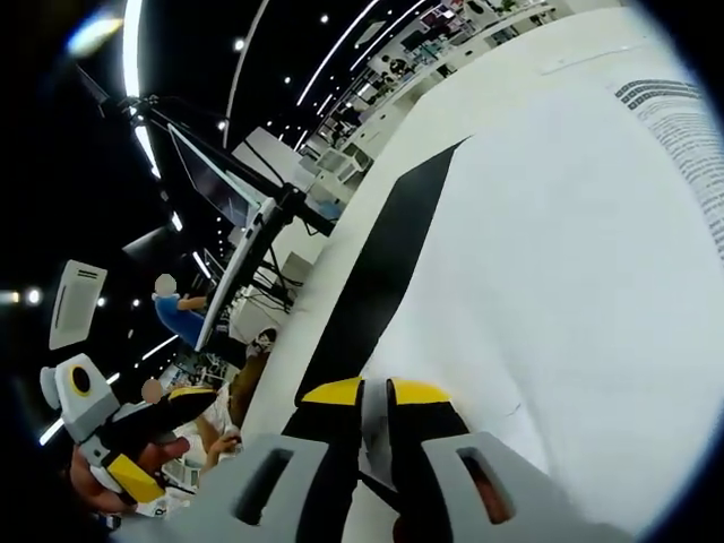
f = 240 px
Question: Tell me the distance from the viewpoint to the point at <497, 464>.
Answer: About 0.044 m

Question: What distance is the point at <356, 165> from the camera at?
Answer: About 2.797 m

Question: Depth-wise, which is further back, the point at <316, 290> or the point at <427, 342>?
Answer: The point at <316, 290>

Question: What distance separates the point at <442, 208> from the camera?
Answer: About 0.185 m

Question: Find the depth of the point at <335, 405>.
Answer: About 0.080 m

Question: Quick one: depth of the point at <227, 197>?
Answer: About 0.365 m

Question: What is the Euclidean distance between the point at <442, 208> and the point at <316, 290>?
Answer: About 0.222 m

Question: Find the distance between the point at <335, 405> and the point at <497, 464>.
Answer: About 0.060 m

